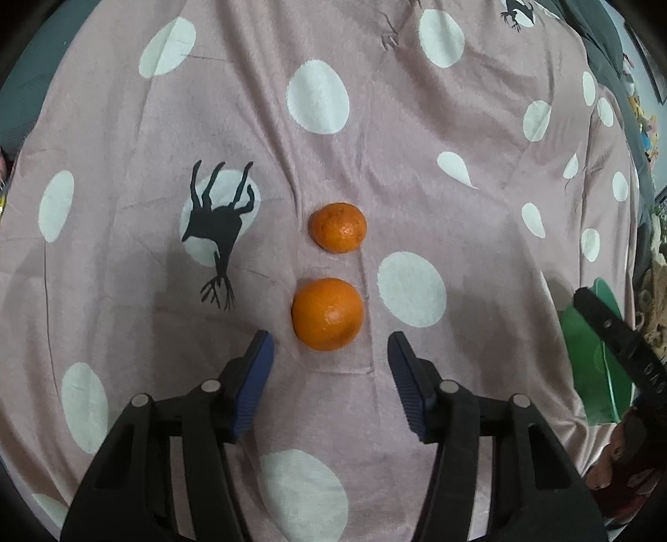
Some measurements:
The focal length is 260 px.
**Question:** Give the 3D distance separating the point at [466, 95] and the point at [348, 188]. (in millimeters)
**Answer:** That's roughly 192 mm.

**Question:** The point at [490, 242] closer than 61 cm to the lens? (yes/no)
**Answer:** Yes.

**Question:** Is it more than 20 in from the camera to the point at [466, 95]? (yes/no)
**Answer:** No.

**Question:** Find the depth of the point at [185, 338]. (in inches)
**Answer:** 5.7 in from the camera.

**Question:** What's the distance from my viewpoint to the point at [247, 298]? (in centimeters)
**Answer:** 13.7 cm or so.

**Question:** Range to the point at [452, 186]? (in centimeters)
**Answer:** Somewhere near 24.9 cm.

